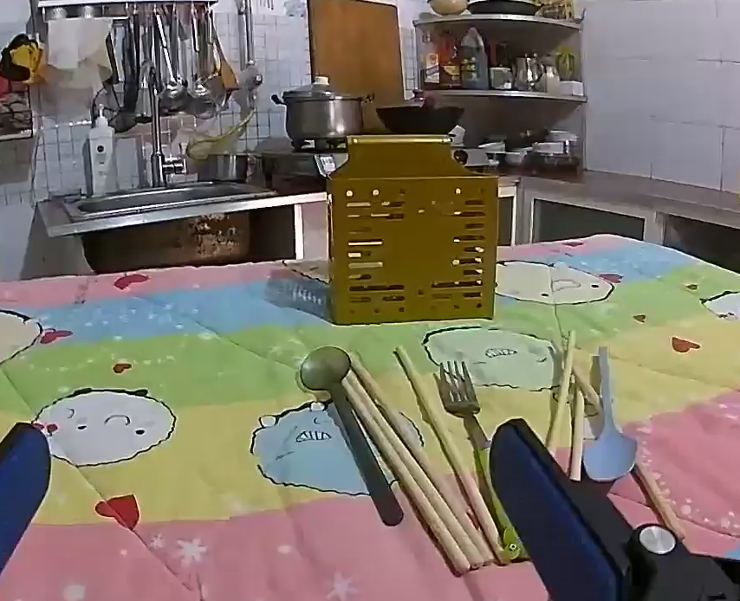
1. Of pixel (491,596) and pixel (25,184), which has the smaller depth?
pixel (491,596)
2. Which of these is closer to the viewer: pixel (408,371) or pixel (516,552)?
pixel (516,552)
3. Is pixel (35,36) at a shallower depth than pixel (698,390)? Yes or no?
no
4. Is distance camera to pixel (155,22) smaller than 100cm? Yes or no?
no
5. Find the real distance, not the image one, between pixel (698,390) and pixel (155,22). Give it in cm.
171.4cm
